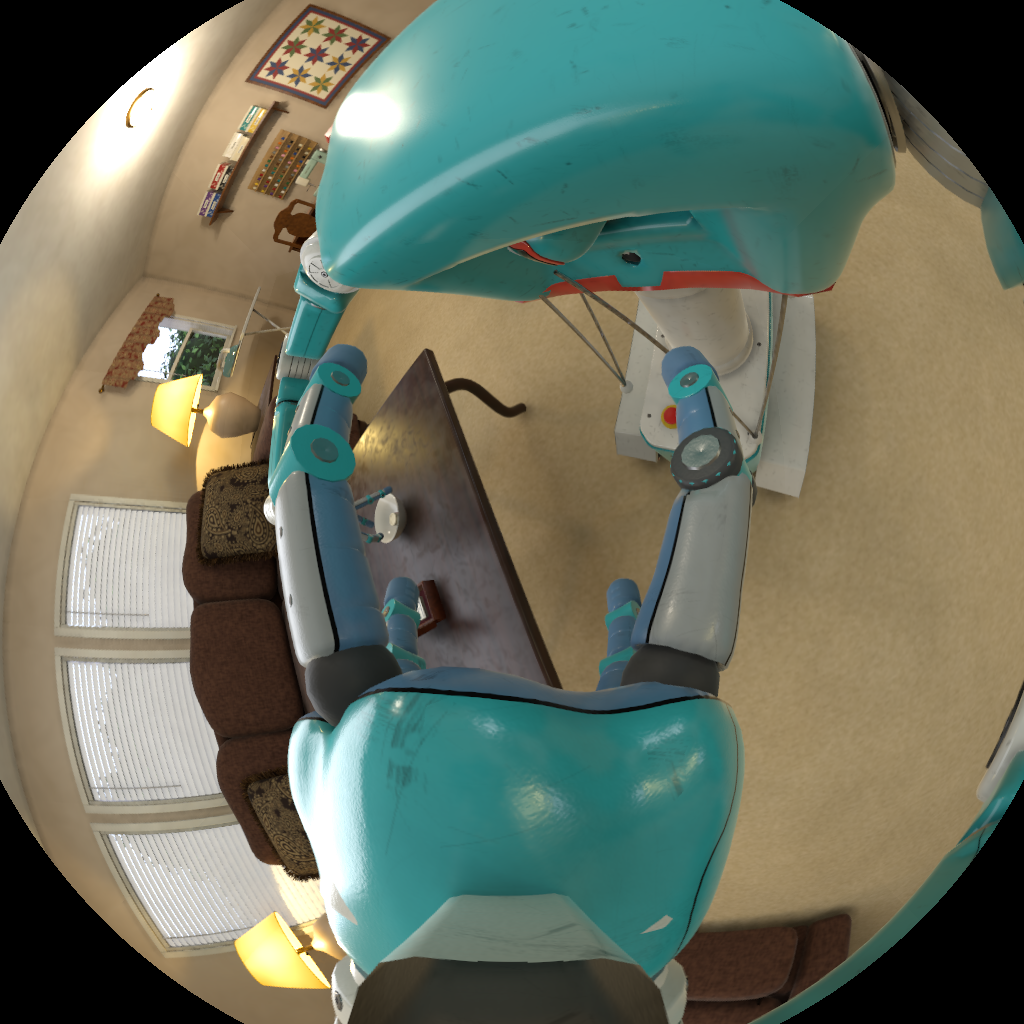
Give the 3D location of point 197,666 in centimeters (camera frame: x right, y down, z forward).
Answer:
(-137.1, 67.3, 96.8)

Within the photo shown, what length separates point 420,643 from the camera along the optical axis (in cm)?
72.4

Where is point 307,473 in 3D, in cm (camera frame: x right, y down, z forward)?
(-3.6, -0.7, 5.4)

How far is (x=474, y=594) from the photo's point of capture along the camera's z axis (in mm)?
618

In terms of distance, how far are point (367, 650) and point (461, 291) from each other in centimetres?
37.5

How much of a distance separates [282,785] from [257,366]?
10.319 ft

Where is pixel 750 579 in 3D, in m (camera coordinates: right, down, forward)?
(0.547, 0.155, 0.659)

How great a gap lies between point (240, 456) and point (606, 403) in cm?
243.5

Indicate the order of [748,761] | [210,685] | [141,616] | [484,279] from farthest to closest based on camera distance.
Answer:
[141,616] → [210,685] → [748,761] → [484,279]

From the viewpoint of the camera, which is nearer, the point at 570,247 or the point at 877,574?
the point at 570,247

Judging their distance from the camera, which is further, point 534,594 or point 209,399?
point 209,399

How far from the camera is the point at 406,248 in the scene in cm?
17.7

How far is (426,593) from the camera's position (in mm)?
664

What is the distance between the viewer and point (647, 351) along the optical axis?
0.721 meters

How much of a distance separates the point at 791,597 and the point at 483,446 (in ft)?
3.510

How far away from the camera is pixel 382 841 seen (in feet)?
0.066

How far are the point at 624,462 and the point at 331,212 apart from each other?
2.782ft

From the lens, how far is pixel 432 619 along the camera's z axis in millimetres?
647

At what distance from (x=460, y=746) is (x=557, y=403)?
1087mm

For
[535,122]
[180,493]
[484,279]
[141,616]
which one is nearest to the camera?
[535,122]

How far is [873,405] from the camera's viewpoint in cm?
45.5

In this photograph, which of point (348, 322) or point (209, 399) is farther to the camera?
point (348, 322)

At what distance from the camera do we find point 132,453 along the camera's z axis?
49.87 inches
